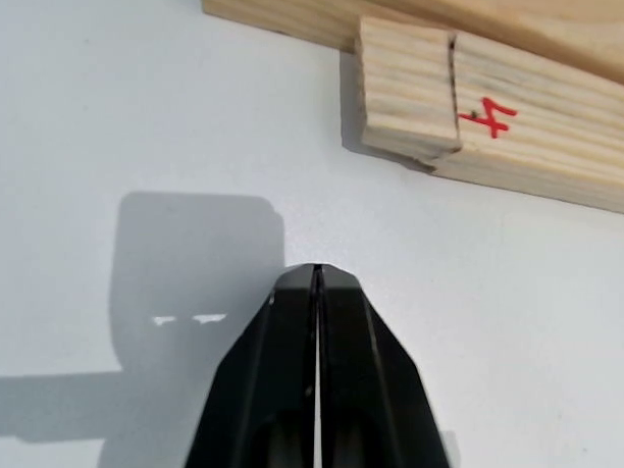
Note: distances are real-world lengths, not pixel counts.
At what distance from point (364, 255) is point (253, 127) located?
0.06 metres

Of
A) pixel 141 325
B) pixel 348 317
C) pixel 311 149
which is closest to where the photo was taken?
pixel 348 317

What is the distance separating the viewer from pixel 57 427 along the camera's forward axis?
0.08 meters

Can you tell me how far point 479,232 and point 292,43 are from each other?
0.10 meters

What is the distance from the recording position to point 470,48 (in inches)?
4.38

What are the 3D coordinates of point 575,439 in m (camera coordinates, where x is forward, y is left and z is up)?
(0.108, -0.098, -0.077)

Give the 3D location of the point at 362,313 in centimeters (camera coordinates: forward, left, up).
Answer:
(7.0, -1.2, -1.8)

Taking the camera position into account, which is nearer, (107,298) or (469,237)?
(107,298)

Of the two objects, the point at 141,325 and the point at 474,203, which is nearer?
the point at 141,325

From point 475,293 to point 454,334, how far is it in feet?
0.06

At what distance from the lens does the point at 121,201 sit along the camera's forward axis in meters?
0.10

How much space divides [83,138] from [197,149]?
34mm

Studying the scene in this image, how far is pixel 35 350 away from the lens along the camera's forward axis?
0.280 ft

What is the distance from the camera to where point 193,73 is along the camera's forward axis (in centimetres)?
11.1

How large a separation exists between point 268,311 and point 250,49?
9.6cm

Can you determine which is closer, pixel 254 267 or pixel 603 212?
pixel 254 267

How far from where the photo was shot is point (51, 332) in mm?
87

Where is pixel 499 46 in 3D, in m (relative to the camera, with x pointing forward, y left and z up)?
(0.114, -0.067, 0.067)

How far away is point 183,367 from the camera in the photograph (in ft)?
0.30

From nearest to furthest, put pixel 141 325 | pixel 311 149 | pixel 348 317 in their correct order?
1. pixel 348 317
2. pixel 141 325
3. pixel 311 149

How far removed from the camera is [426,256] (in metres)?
0.11

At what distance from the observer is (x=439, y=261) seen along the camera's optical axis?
0.368ft
